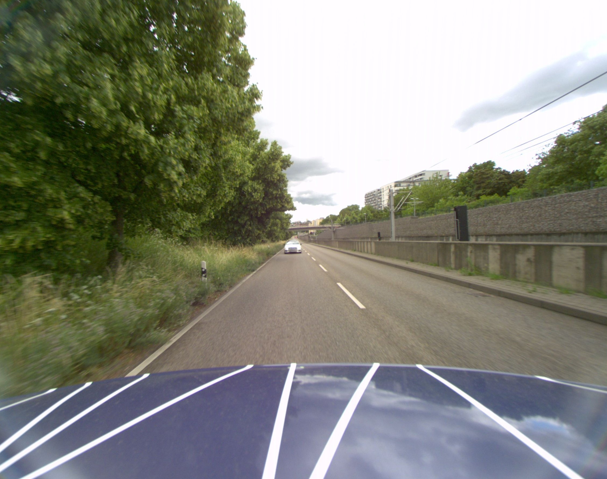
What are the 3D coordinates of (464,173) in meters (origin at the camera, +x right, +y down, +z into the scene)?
(34.71, -14.30, 54.91)

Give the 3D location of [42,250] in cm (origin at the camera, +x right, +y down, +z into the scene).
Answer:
(-428, 18, 384)

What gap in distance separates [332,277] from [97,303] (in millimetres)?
7820

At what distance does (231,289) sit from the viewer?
804cm

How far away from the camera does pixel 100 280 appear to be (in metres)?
5.57

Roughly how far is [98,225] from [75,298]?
1355 mm

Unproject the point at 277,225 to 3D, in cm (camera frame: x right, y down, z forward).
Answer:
(-374, -190, 3387)

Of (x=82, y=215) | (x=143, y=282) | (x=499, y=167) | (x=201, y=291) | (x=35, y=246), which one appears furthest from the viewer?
(x=499, y=167)

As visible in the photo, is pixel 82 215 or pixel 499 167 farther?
pixel 499 167

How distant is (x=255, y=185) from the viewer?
54.7 ft

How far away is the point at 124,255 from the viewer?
5.32 meters

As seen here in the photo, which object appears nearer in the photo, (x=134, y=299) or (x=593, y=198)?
(x=134, y=299)

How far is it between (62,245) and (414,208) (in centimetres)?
5641

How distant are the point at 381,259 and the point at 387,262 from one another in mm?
1526

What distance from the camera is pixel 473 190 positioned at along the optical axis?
158ft

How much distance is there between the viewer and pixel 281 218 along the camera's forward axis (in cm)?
3474

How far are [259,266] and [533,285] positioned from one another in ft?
38.0

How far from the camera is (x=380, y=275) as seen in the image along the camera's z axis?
35.3 feet

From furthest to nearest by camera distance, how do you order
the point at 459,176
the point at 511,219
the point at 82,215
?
the point at 459,176 > the point at 511,219 > the point at 82,215

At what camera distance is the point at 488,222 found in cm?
1991

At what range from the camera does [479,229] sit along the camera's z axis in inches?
825

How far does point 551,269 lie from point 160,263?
1099cm

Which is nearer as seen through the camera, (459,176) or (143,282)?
(143,282)
